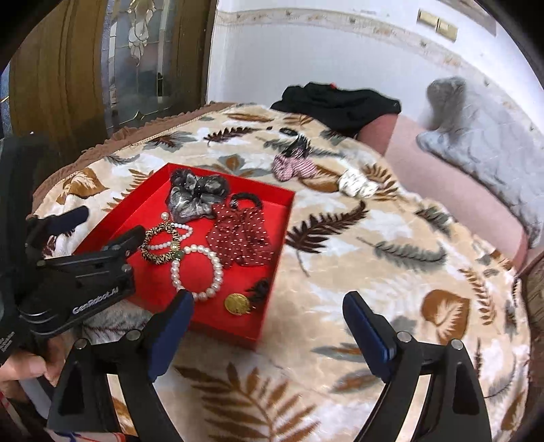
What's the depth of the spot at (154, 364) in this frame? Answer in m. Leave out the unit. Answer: 0.059
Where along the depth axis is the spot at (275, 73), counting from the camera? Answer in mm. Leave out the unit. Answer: 772
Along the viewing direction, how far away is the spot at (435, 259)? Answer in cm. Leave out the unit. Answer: 31.9
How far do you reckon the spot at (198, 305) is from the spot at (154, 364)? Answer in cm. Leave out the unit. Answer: 14.4
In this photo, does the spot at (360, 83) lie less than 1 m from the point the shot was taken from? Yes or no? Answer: yes
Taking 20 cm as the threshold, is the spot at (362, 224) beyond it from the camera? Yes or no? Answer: yes
